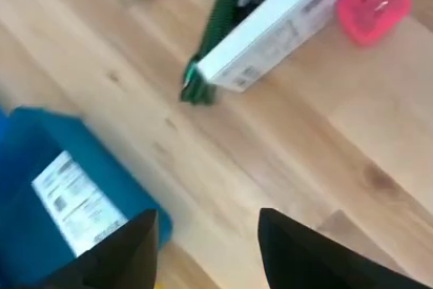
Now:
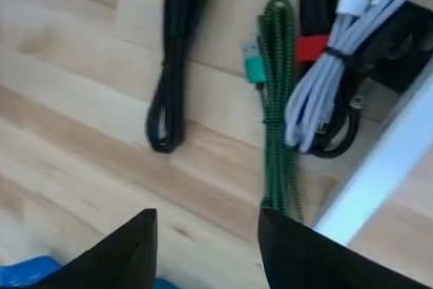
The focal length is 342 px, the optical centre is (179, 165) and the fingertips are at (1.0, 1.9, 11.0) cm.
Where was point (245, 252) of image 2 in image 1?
[158, 106]
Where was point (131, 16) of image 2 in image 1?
out of view
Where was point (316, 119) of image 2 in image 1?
out of view
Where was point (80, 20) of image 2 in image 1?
out of view
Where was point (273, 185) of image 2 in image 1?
[206, 42]
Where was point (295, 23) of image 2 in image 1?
out of view
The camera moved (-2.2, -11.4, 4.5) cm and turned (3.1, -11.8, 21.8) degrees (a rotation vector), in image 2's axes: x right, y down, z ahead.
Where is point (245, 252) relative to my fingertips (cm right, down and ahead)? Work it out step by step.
Match in image 1: (158, 106)
Lens distortion: small
Corrected for the turn = (158, 106) rotated by (-3.1, 11.8, -21.8) degrees = (210, 123)
Parallax in y = 123 − 252 = -129 px
Pixels from centre = 123 − 165 = -42 px
Depth = (focal length × move down − pixels from centre × move ahead) ÷ parallax = (342 × (-11.4) − (-42) × 4.5) ÷ (-129) = (-3898.8 − (-189)) ÷ (-129) = -3709.8 ÷ (-129) = 28.8 cm
Right of the camera = (x − centre x) × depth ÷ focal length = (245 − 179) × 28.8 ÷ 342 = 5.6 cm
Down from the camera = (y − centre y) × depth ÷ focal length = (252 − 165) × 28.8 ÷ 342 = 7.3 cm
Offset = (right, down, depth) − fingertips = (5.6, 7.3, 28.8) − (1.0, 1.9, 11.0) = (4.6, 5.4, 17.8) cm
Between the fingers? no
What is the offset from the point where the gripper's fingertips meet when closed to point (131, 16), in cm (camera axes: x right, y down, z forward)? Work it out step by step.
Match in image 1: out of view, so can't triangulate
Estimated depth ≈ 27.8 cm
Right of the camera = (x − centre x) × depth ÷ focal length = (131 − 179) × 27.8 ÷ 342 = -3.9 cm
Down from the camera = (y − centre y) × depth ÷ focal length = (16 − 165) × 27.8 ÷ 342 = -12.1 cm
Offset = (right, down, depth) − fingertips = (-3.9, -12.1, 27.8) − (1.0, 1.9, 11.0) = (-4.9, -14.0, 16.8) cm
Between the fingers? no
